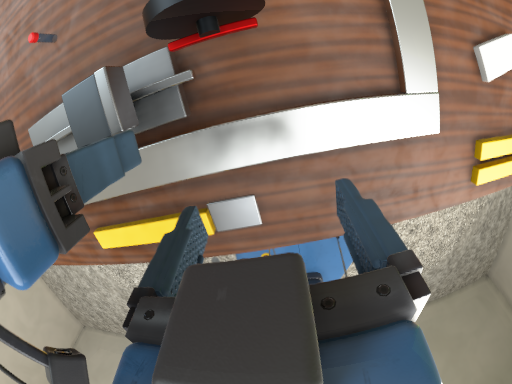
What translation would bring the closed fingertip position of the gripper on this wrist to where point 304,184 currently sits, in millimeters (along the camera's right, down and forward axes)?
(48, -21, 104)

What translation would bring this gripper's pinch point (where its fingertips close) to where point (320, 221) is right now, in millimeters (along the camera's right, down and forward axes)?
(73, 25, 125)

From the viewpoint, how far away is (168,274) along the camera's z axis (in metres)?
0.101

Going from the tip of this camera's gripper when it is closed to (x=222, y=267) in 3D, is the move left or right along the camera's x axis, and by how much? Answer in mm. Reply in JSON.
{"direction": "left", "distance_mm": 16}

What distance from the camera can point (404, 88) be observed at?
194 mm

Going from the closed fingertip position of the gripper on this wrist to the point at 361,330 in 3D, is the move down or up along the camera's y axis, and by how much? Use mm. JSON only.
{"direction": "down", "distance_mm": 26}

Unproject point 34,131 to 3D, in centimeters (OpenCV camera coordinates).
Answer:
(-31.7, -8.7, 21.5)

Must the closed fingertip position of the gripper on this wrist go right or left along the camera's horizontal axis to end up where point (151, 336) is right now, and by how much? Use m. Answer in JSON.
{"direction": "left", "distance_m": 0.042}

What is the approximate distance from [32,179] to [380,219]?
0.156 m

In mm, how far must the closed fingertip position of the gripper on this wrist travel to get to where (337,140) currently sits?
119

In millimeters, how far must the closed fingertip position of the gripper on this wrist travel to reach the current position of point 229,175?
113

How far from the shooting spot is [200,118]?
232 mm

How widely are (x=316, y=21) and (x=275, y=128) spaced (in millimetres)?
122

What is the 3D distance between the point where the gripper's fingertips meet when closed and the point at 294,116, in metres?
0.107

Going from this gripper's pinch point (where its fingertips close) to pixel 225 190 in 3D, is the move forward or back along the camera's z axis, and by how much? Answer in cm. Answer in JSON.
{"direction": "forward", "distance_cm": 11.1}

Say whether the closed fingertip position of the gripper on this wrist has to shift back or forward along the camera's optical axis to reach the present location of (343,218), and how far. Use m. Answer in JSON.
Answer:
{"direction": "back", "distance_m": 0.020}

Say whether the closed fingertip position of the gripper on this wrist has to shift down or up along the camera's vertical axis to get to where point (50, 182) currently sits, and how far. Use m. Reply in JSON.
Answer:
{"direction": "up", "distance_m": 0.017}

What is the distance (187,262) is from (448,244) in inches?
74.79

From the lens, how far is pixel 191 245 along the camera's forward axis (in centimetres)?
13.5

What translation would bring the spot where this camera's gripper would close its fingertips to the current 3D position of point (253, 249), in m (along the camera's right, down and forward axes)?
(-0.011, 0.065, 0.149)
